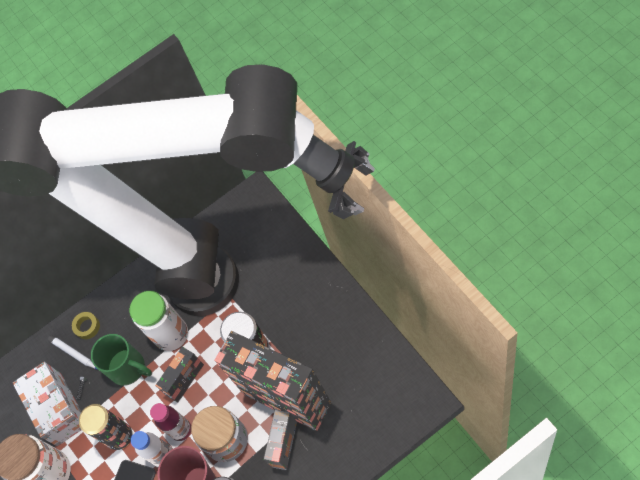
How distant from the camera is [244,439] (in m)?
1.69

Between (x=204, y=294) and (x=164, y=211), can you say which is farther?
(x=164, y=211)

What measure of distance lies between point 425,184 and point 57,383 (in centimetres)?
137.5

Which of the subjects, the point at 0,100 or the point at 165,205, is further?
the point at 165,205

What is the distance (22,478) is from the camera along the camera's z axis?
1.61 metres

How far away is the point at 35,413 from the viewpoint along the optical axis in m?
1.71

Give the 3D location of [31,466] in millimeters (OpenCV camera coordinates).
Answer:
(-489, 384, 1607)

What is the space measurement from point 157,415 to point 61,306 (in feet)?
2.44

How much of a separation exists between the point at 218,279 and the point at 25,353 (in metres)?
0.41

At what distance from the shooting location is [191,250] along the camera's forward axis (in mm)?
1693

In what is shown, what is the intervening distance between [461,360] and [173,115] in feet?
2.82

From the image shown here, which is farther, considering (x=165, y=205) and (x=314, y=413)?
(x=165, y=205)

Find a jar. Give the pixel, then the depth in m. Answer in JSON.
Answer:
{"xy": [31, 459], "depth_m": 1.612}

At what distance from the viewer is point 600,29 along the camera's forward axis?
291.0 centimetres

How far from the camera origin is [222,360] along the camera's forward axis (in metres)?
1.55

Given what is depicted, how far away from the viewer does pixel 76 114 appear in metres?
1.36

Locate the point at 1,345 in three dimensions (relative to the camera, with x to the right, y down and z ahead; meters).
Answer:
(-0.748, 0.248, 2.228)

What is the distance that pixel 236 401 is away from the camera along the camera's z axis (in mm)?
1747
